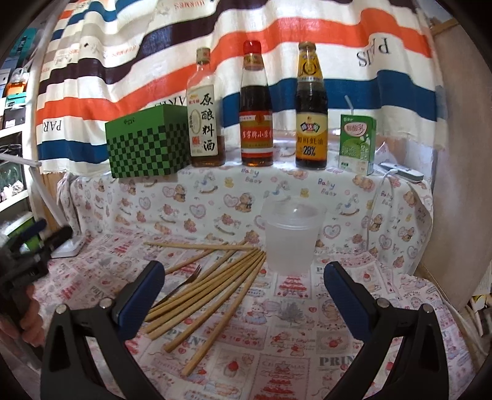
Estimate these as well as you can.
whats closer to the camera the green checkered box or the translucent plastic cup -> the translucent plastic cup
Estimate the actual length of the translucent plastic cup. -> 5.1 inches
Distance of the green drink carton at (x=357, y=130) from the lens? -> 10.6 inches
